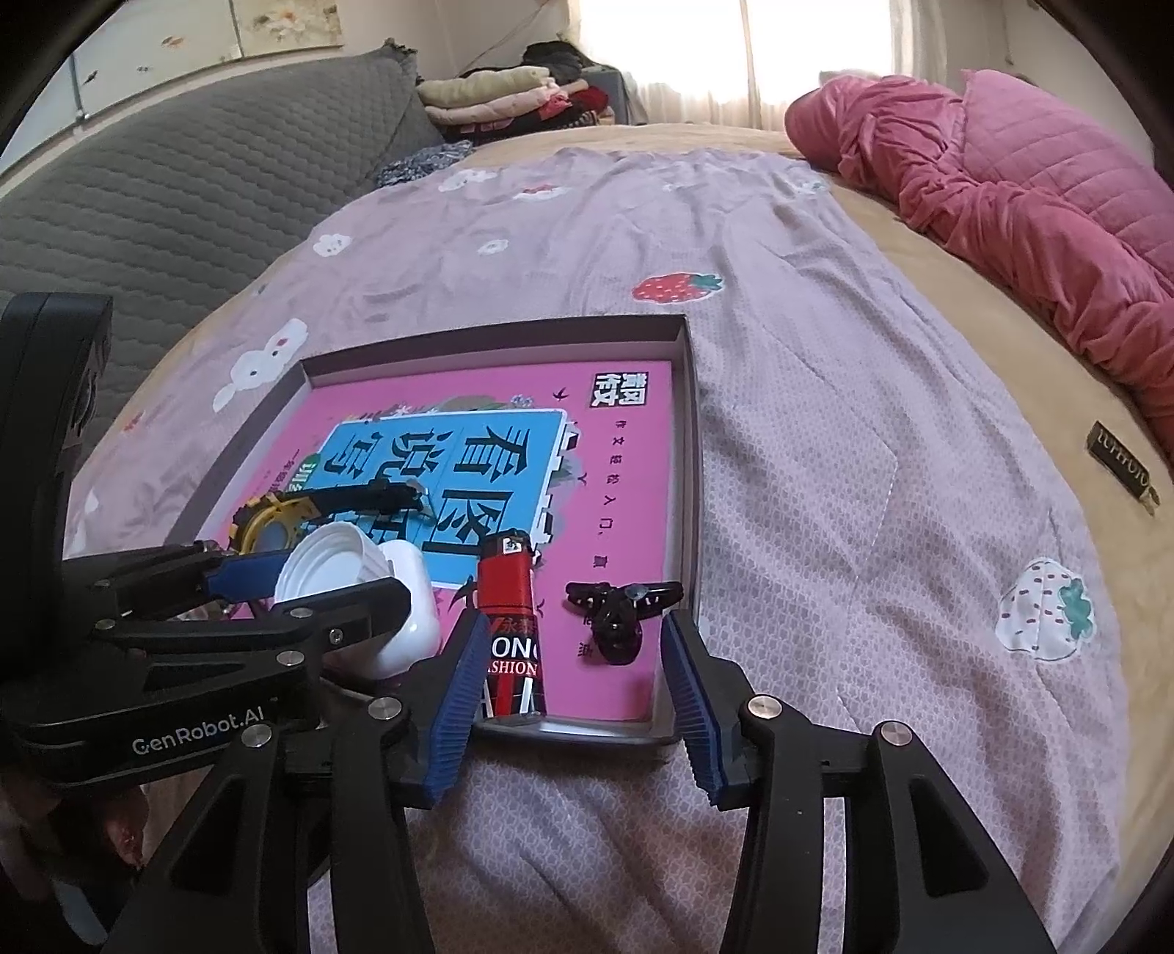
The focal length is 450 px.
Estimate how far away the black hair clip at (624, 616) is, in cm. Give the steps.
Physical size ≈ 2.9 cm
Opposite edges: (624, 586), (625, 666)
Apparent size = √((625 - 624)² + (666 - 586)²) = 80 px
Distance = focal length · physical size / apparent size = 450 · 2.9 / 80 = 16.3 cm
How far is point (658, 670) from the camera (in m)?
0.149
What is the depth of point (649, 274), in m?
0.358
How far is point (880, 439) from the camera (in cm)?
20.7
